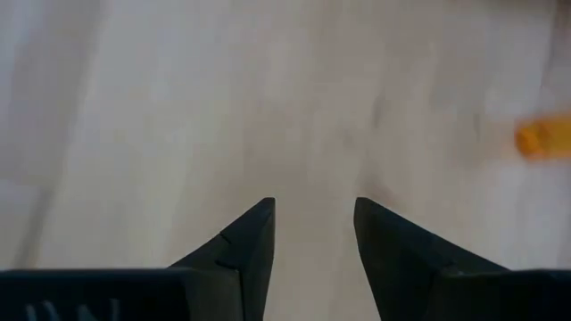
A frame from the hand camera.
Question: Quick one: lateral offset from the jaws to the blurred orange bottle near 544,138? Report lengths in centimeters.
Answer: Maybe 19.4 centimeters to the right.

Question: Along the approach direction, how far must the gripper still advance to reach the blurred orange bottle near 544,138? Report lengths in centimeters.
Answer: 12.5 centimeters more.

